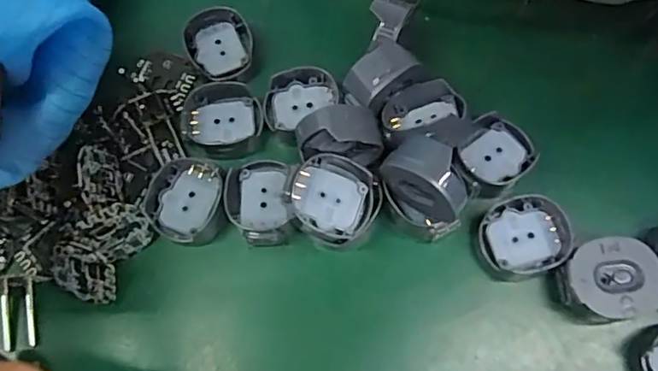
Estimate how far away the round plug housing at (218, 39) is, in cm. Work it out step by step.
Endpoints: (219, 6), (219, 81)
Real span ≈ 2.8 cm
Apparent span = 81 − 6 = 75 px
Focal length ≈ 550 px
Depth = focal length × real span / apparent span = 550 × 2.8 / 75 = 20.5 cm
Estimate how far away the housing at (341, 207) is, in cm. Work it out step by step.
Endpoints: (334, 153), (334, 250)
Real span ≈ 3.1 cm
Apparent span = 250 − 153 = 97 px
Depth = focal length × real span / apparent span = 550 × 3.1 / 97 = 17.6 cm
